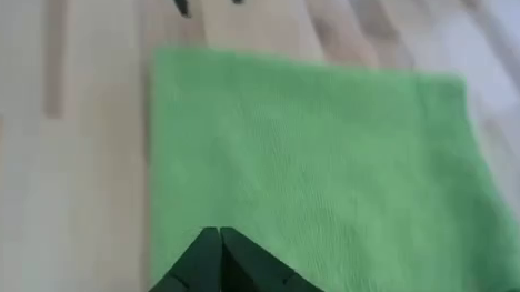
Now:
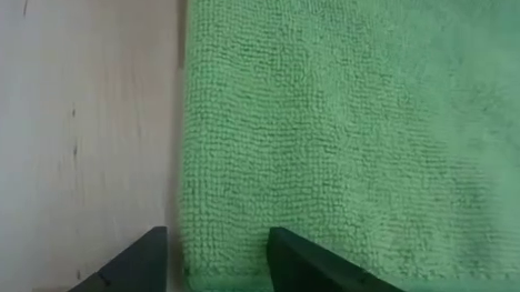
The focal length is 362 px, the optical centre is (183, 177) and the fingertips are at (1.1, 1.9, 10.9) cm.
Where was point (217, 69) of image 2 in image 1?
[172, 159]
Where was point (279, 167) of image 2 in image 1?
[219, 221]
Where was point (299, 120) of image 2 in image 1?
[230, 189]
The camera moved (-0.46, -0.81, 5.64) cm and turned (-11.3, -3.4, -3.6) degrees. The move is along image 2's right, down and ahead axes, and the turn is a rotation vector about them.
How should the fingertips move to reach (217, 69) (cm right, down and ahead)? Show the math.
Match in image 1: (172, 159)
Lens distortion: small
Corrected for the turn = (172, 159) rotated by (11.3, 3.4, 3.6) degrees = (197, 86)
Parallax in x = 197 - 217 = -20 px
Pixels from centre = 197 - 183 = 14 px
Depth = (focal length · move right - pixels from centre · move ahead) / parallax = (362 · (-0.46) - 14 · 5.64) / (-20) = (-166.52 - 78.96) / (-20) = -245.48 / (-20) = 12.3 cm
Right of the camera = (x - centre x) · depth / focal length = (217 - 183) · 12.3 / 362 = 1.2 cm
Down from the camera = (y - centre y) · depth / focal length = (69 - 177) · 12.3 / 362 = -3.7 cm
From the fingertips = (right, down, depth) - fingertips = (1.2, -3.7, 12.3) - (1.1, 1.9, 10.9) = (0.1, -5.6, 1.4) cm
If I closed now, would that point be between the fingertips? no
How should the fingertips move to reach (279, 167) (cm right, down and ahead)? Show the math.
Match in image 1: (219, 221)
Lens distortion: small
Corrected for the turn = (219, 221) rotated by (11.3, 3.4, 3.6) degrees = (240, 152)
Parallax in x = 240 - 279 = -39 px
Pixels from centre = 240 - 183 = 57 px
Depth = (focal length · move right - pixels from centre · move ahead) / parallax = (362 · (-0.46) - 57 · 5.64) / (-39) = (-166.52 - 321.48) / (-39) = -488 / (-39) = 12.5 cm
Right of the camera = (x - centre x) · depth / focal length = (279 - 183) · 12.5 / 362 = 3.3 cm
Down from the camera = (y - centre y) · depth / focal length = (167 - 177) · 12.5 / 362 = -0.3 cm
From the fingertips = (right, down, depth) - fingertips = (3.3, -0.3, 12.5) - (1.1, 1.9, 10.9) = (2.2, -2.2, 1.6) cm
If I closed now, would that point be between the fingertips? no
